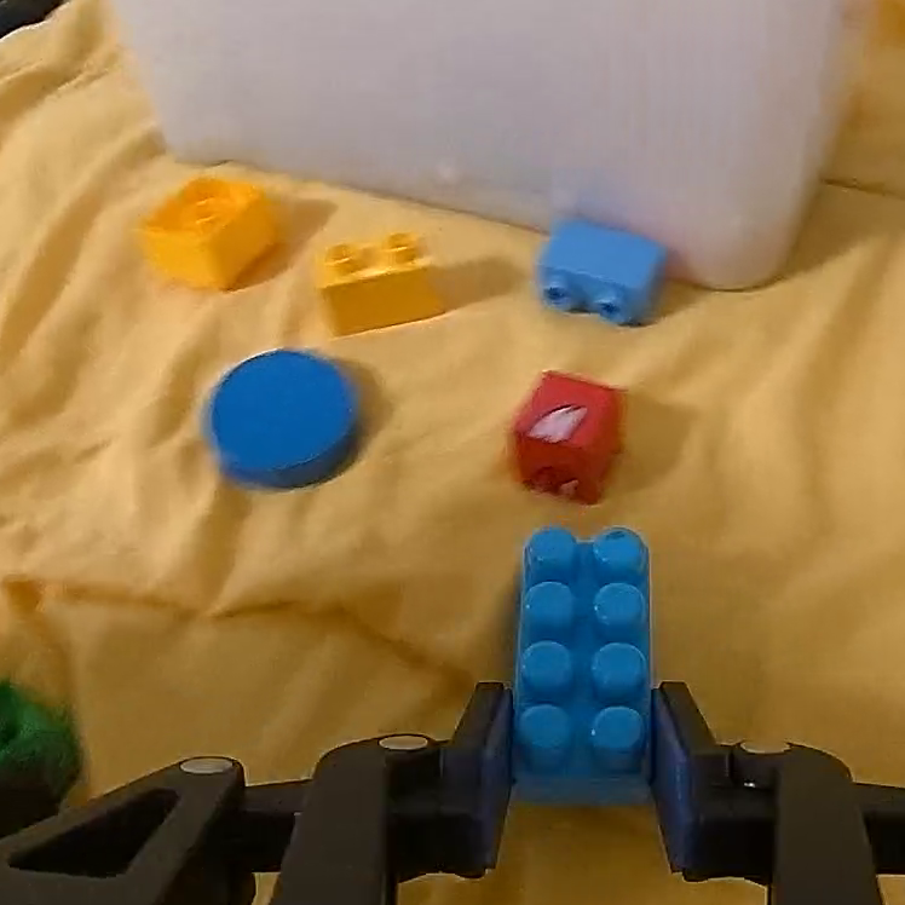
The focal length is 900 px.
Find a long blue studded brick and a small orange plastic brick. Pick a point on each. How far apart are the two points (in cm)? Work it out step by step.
Long blue studded brick: pixel (580, 744), depth: about 13.2 cm
Small orange plastic brick: pixel (211, 231), depth: about 24.4 cm
Gap across the image: about 15.9 cm
Depth gap = 24.4 - 13.2 = 11.2 cm
Total distance = sqrt(gap across the image^2 + depth gap^2) = sqrt(15.9^2 + 11.2^2) = 19.4 cm
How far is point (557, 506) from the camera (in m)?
0.207
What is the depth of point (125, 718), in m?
0.171
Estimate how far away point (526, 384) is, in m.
0.231
